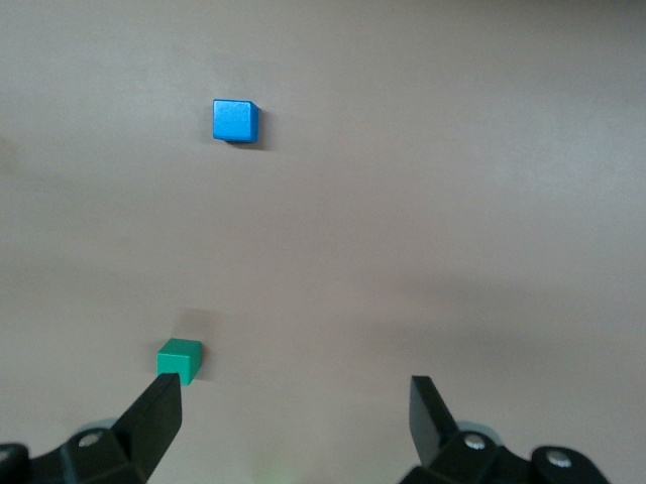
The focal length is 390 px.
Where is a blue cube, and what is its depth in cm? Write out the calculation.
Position in the image: (234, 121)
Opposite edges: (234, 142), (236, 100)
Size in the image = sqrt((236 - 234)^2 + (142 - 100)^2) = 42 px
Physical size ≈ 5.1 cm
Distance = focal length * physical size / size in the image = 390 * 5.1 / 42 = 47.4 cm
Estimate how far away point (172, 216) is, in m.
0.574
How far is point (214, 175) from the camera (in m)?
0.562
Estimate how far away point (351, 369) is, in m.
0.620
